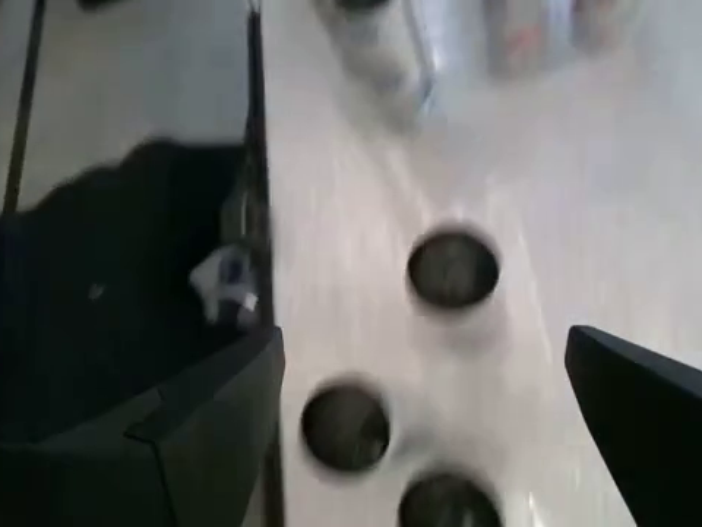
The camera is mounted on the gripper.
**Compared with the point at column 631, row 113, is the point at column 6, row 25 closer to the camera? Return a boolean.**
False

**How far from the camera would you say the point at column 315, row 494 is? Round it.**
42 cm.

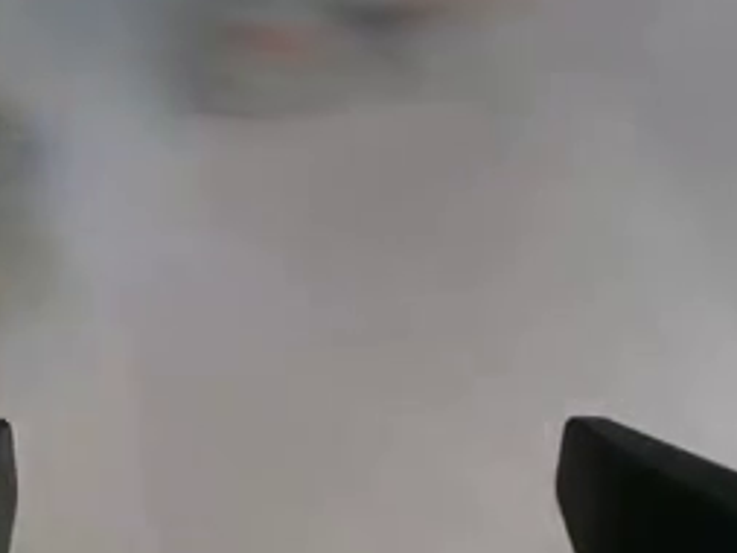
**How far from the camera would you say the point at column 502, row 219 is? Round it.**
44 cm.

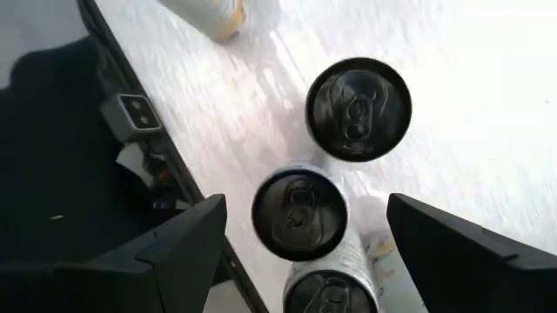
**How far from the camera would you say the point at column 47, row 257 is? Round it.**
49 cm.

